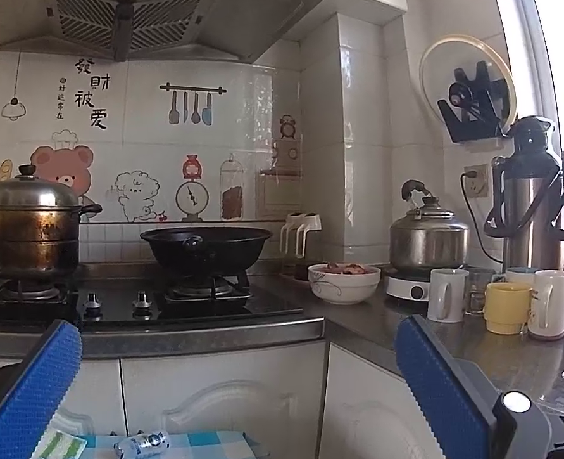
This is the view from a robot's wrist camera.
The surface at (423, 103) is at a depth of 107.4 centimetres.
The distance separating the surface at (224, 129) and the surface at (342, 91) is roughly 39.3 centimetres.
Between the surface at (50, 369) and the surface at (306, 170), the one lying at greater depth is the surface at (306, 170).
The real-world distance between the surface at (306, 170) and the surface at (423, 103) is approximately 44.3 centimetres.
